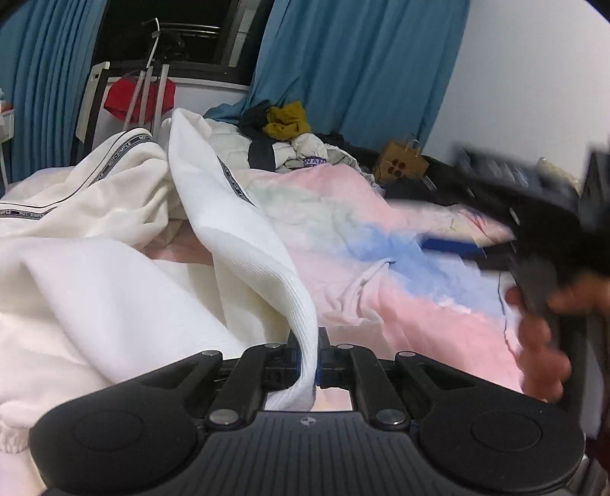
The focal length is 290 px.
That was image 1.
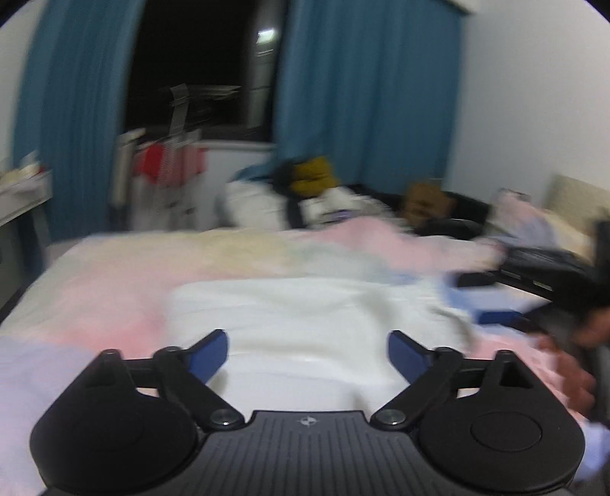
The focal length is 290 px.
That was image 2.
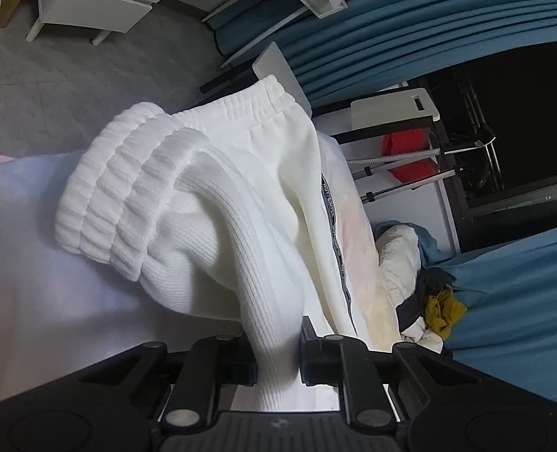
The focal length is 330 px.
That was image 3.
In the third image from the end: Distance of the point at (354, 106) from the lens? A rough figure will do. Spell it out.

One hundred seventy-two centimetres

